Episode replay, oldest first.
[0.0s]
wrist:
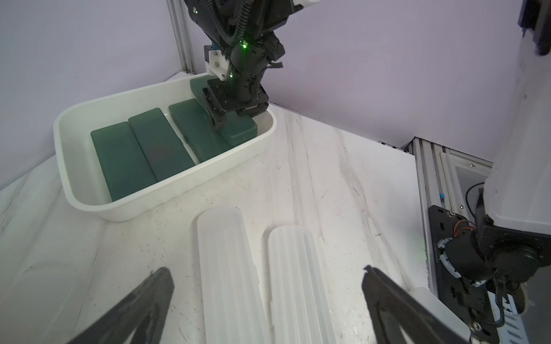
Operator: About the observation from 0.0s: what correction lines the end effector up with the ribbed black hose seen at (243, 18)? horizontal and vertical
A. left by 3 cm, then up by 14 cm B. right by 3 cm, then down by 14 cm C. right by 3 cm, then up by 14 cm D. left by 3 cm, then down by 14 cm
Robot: A.
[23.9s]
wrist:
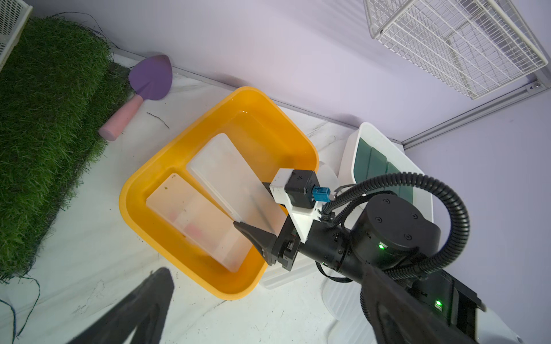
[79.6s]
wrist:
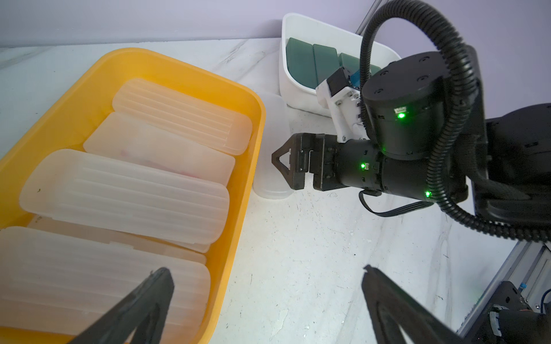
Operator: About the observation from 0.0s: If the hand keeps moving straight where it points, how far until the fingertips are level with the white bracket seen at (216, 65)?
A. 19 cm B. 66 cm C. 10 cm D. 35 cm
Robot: D.
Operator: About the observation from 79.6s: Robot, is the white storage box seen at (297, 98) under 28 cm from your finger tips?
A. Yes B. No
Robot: B.
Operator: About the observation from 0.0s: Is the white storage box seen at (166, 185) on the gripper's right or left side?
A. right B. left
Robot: B.
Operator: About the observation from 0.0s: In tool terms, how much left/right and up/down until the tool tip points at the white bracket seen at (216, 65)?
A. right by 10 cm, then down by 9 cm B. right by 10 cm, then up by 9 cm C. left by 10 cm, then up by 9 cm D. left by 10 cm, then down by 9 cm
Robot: C.
